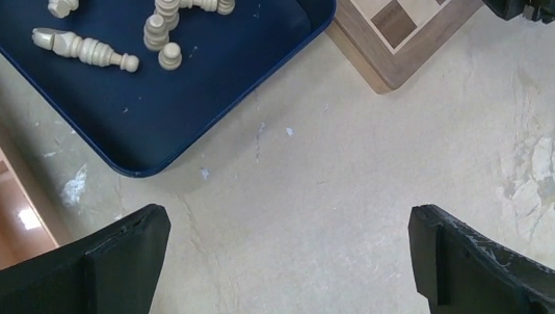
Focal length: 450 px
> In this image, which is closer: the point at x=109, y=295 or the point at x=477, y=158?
point at x=109, y=295
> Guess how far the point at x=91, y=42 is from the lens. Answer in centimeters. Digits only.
29.8
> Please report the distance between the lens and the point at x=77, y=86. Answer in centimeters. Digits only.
31.0
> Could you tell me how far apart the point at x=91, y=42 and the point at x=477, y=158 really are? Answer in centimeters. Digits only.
32.5
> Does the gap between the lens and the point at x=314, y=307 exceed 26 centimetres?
Yes.
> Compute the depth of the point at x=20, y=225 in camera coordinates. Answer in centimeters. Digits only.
28.6
